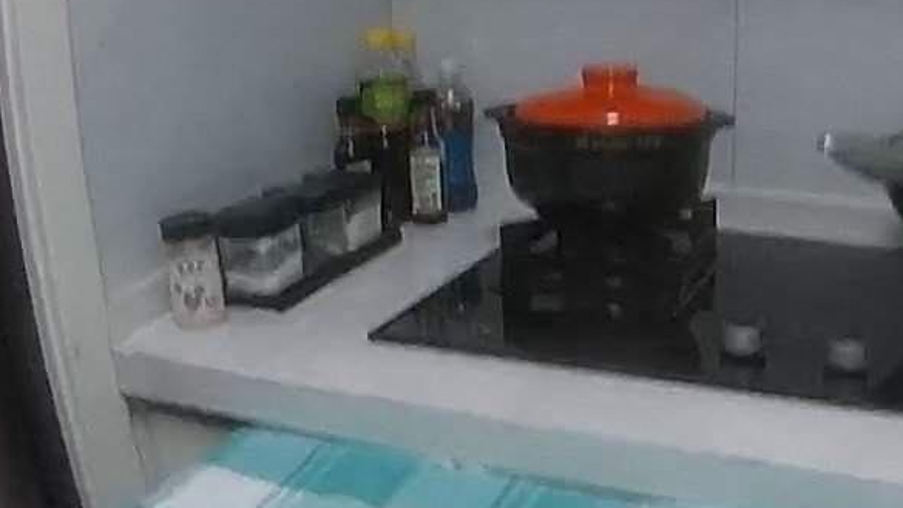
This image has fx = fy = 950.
Which half of a non-mirrored copy of this photo contains the orange-lidded pot at (610, 144), right or left?
(A) right
(B) left
A

Would a gripper nudging the orange-lidded pot at (610, 144) straight to the image's vertical midline push it right or left?
(A) left
(B) right
A

